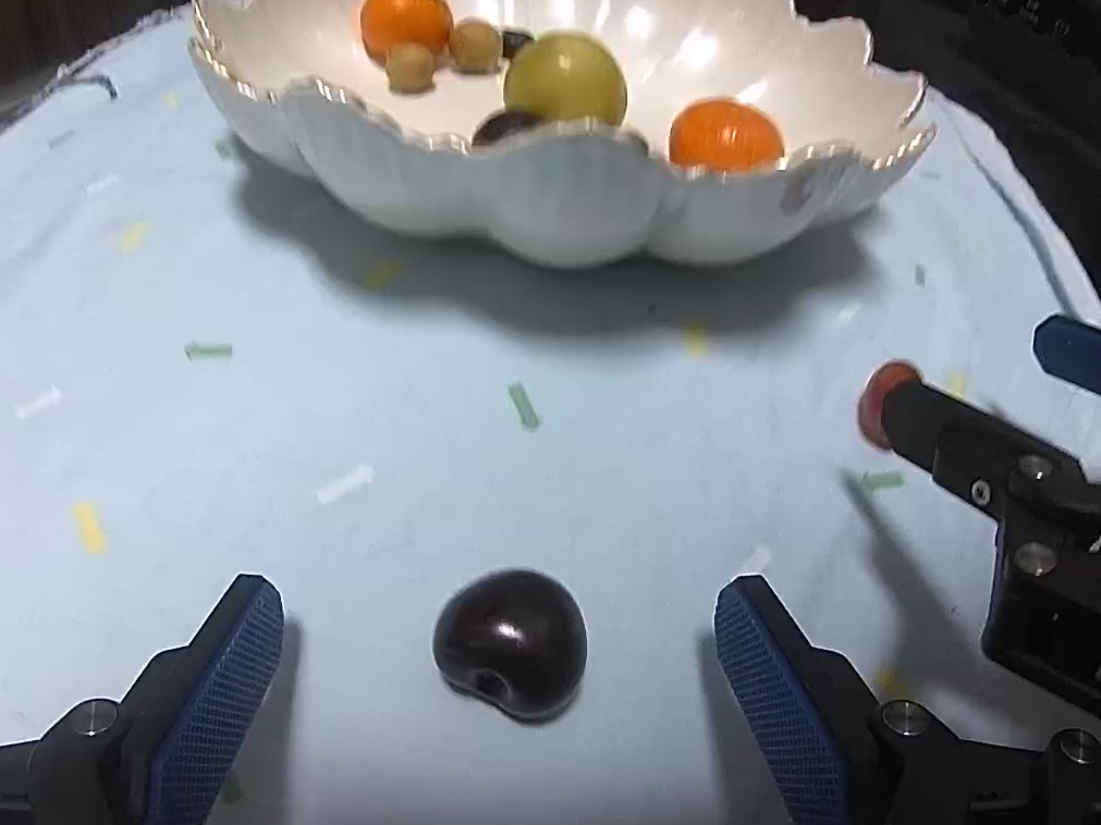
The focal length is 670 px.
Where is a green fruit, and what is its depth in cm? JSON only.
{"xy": [563, 75], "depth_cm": 21.8}
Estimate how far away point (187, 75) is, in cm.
29.4
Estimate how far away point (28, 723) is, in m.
0.106
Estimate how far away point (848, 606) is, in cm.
13.9
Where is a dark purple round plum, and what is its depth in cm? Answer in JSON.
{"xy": [509, 641], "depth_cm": 11.2}
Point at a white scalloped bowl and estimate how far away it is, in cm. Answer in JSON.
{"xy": [563, 194], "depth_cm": 14.8}
